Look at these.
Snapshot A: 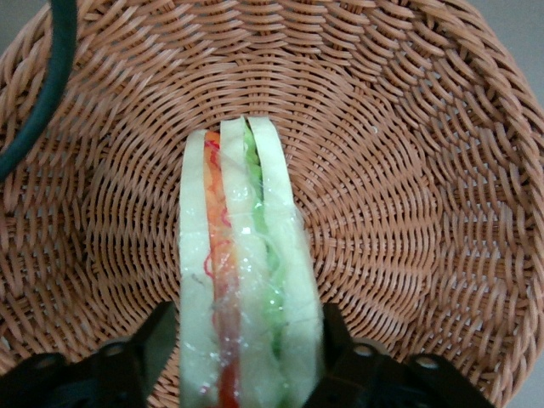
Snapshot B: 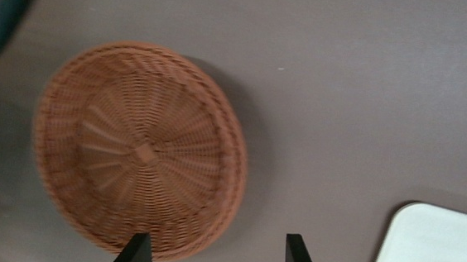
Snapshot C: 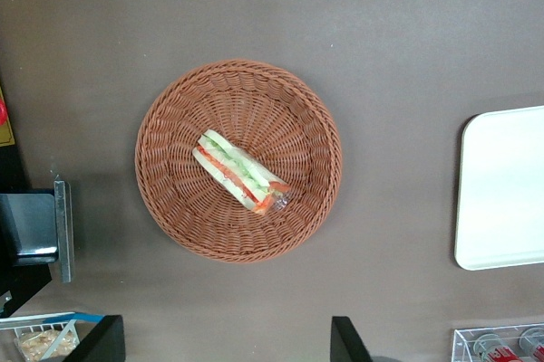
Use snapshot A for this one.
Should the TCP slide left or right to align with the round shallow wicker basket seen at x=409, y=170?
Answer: right
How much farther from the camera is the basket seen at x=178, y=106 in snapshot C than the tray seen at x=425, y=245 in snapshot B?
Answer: 80 mm
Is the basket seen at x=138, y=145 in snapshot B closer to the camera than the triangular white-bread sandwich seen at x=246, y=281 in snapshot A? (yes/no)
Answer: no
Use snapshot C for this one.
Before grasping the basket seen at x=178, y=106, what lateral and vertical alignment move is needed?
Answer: left by 95 mm and up by 140 mm
